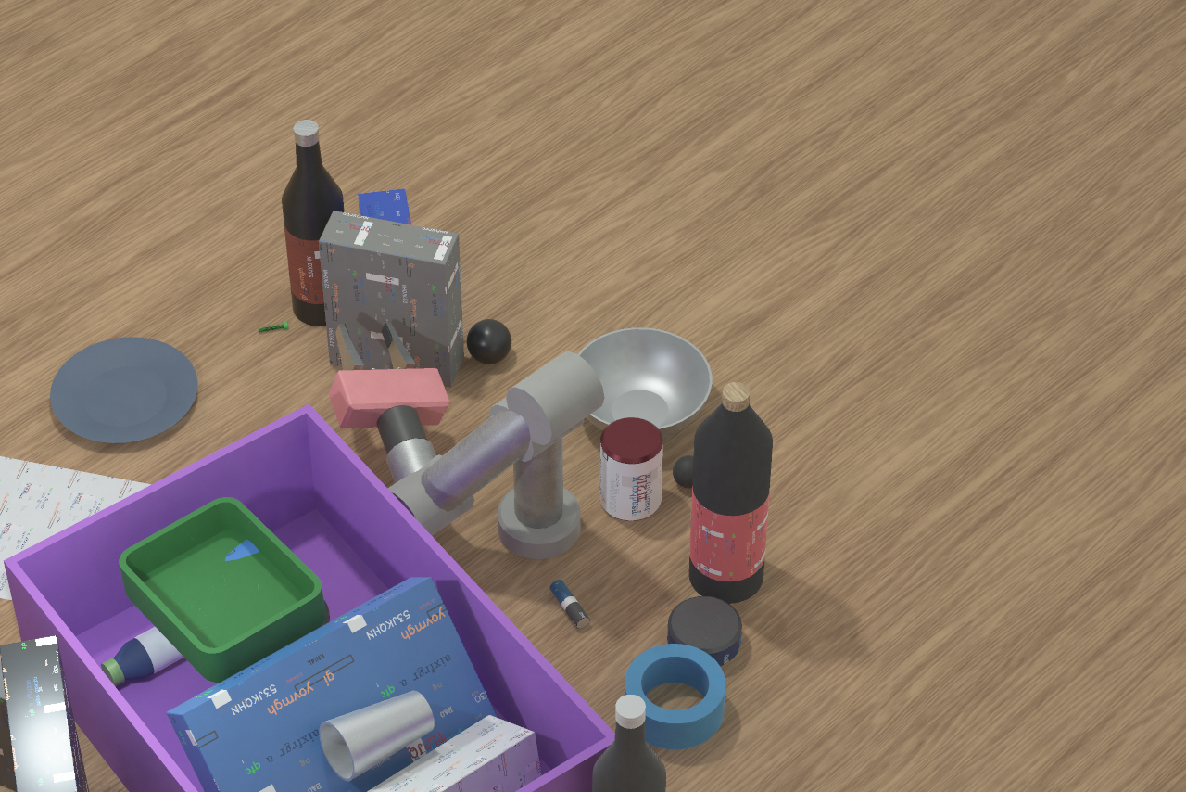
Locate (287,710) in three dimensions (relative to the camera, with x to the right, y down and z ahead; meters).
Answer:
(-0.325, 0.335, 3.070)

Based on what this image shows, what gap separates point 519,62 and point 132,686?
1179 millimetres

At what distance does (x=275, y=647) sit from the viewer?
3140 millimetres

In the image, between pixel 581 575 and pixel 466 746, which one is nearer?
pixel 466 746

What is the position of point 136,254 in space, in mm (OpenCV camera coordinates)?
(-596, -184, 3769)

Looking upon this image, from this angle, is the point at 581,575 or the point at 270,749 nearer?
the point at 270,749

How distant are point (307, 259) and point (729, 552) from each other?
0.686m

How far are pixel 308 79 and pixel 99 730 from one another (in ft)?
3.867

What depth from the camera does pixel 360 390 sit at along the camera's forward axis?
3.412 m

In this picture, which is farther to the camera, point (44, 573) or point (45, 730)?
point (44, 573)

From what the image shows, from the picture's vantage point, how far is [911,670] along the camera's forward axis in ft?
10.818

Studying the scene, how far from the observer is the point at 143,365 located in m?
3.622

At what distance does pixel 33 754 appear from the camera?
2840 mm

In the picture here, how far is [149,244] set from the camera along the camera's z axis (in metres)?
3.782

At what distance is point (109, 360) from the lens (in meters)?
3.623

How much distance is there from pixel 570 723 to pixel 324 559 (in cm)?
46.0

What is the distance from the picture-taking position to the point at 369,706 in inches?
121.29
